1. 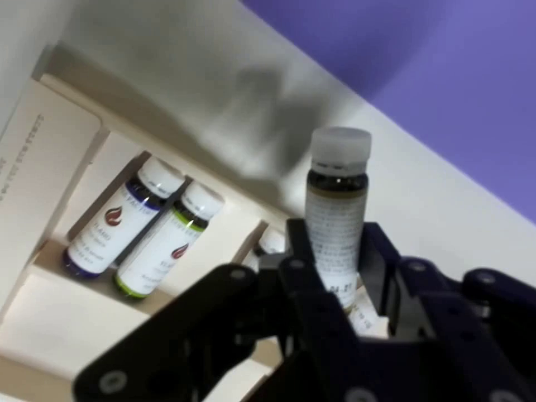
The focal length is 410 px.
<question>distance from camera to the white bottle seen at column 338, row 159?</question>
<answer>15.3 cm</answer>
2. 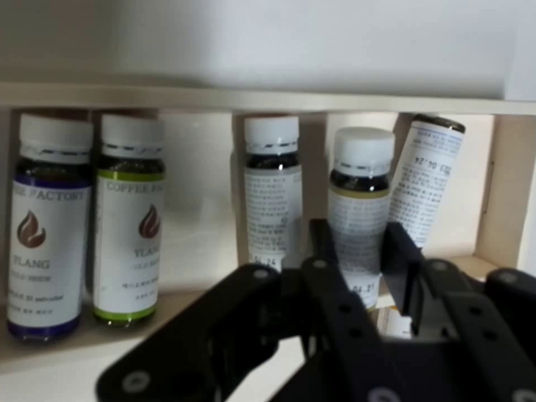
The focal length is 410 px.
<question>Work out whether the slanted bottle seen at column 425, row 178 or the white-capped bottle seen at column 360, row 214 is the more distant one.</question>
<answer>the slanted bottle</answer>
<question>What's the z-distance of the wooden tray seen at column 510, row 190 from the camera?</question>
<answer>21.2 cm</answer>
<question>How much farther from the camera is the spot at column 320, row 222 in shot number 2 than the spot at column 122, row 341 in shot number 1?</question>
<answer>7.0 cm</answer>
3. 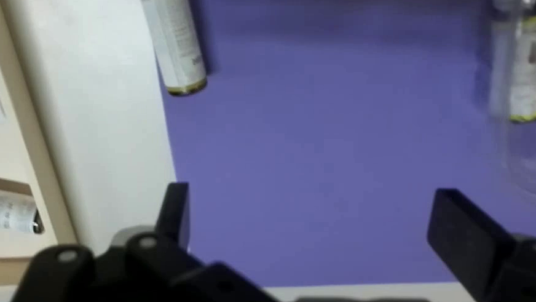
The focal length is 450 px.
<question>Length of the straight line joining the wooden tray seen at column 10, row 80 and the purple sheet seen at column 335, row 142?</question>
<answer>19.7 cm</answer>
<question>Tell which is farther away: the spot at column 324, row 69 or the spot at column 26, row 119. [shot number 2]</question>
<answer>the spot at column 324, row 69</answer>
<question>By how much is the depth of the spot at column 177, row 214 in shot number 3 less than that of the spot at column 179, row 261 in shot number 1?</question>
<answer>10.2 cm</answer>
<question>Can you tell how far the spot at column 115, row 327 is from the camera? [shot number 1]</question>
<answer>26.0 cm</answer>
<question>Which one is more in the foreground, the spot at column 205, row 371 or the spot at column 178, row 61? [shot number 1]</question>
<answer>the spot at column 205, row 371</answer>
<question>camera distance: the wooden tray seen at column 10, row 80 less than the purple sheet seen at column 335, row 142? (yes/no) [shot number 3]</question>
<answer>yes</answer>
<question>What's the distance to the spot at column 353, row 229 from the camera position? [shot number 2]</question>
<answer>15.5 cm</answer>
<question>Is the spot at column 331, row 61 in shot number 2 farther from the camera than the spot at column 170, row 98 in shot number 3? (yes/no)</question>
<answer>no</answer>
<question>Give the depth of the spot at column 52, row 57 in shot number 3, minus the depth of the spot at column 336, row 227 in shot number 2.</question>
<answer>9.8 cm</answer>
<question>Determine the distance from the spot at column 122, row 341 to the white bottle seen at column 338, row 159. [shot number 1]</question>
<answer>9.8 cm</answer>
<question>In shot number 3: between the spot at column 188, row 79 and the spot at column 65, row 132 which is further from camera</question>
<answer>the spot at column 65, row 132</answer>
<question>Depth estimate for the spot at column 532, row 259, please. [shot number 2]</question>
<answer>25.3 cm</answer>
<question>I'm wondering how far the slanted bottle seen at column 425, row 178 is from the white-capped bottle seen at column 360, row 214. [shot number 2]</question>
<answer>5.2 cm</answer>
